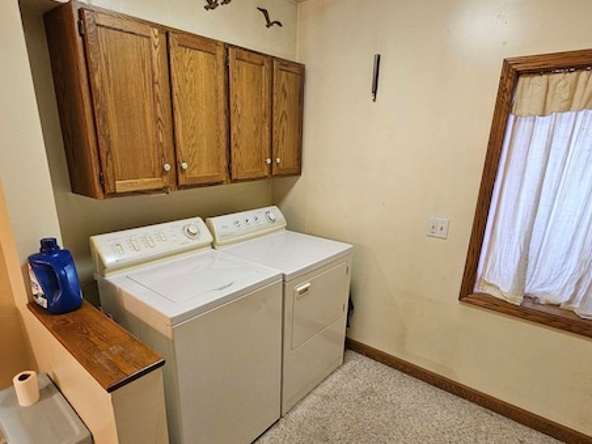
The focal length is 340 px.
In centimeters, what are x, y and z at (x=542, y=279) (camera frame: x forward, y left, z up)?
(184, -127, -31)

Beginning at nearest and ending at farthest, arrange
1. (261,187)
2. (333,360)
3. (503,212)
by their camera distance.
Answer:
(503,212)
(333,360)
(261,187)

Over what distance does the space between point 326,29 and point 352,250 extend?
55.8 inches

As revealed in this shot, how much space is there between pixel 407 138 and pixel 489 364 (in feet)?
4.64

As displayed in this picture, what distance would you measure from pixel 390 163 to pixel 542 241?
35.1 inches

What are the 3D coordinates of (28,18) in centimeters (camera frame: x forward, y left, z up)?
(147, 113, 84)

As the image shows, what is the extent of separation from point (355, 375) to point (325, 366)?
266mm

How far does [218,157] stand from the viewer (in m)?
1.92

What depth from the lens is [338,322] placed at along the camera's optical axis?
2.22 metres

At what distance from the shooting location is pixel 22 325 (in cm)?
150

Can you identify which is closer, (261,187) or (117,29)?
(117,29)

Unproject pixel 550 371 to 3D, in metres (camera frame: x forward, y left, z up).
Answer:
(1.84, -1.35, -0.80)

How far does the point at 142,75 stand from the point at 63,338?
3.70 feet

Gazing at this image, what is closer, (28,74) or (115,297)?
(28,74)

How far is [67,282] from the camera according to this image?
1272 millimetres

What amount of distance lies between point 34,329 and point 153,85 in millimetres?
1183

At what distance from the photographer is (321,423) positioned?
1.86m

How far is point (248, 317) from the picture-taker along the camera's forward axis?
1528 mm

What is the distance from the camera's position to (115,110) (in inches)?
57.8

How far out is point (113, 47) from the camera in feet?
4.70

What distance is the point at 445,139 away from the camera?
1988mm

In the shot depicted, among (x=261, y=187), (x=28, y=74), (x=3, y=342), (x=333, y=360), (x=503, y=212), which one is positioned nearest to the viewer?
(x=28, y=74)
